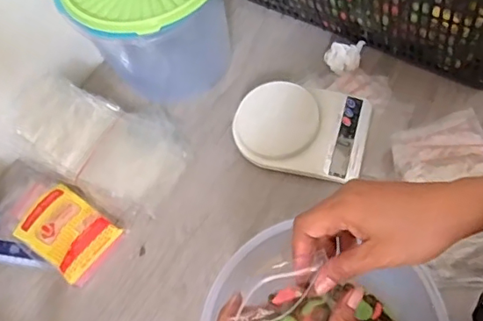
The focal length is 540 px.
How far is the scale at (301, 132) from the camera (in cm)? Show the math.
Opposite edges: (233, 115), (366, 142)
Physical size ≈ 18.6 cm
Size in pixels = √((366 − 233)² + (142 − 115)²) = 136 px
Depth = focal length × physical size ÷ size in pixels = 540 × 18.6 ÷ 136 = 73.9 cm
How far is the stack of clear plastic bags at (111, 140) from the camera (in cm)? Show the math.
Opposite edges: (22, 92), (171, 189)
Physical size ≈ 24.2 cm
Size in pixels = √((171 − 22)² + (189 − 92)²) = 178 px
Depth = focal length × physical size ÷ size in pixels = 540 × 24.2 ÷ 178 = 73.4 cm
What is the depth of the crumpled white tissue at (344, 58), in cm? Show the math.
Opposite edges: (323, 57), (361, 57)
Physical size ≈ 5.6 cm
Size in pixels = 361 − 323 = 38 px
Depth = focal length × physical size ÷ size in pixels = 540 × 5.6 ÷ 38 = 79.6 cm
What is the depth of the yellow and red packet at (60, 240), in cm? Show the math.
Opposite edges: (28, 202), (101, 261)
Physical size ≈ 12.0 cm
Size in pixels = √((101 − 28)² + (261 − 202)²) = 94 px
Depth = focal length × physical size ÷ size in pixels = 540 × 12.0 ÷ 94 = 68.9 cm
